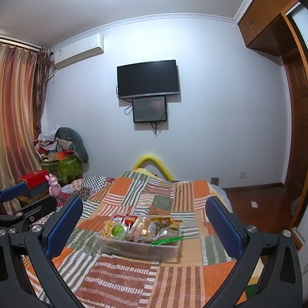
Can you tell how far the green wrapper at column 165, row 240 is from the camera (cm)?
34.0 cm

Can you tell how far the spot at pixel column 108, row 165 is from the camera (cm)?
191.2 cm

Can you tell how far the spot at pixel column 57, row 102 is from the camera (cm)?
180.9 cm

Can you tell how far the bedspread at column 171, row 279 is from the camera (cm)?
26.4 cm

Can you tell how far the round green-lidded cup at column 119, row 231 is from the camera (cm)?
38.2 cm

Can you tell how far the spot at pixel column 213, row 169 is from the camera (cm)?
176.7 cm

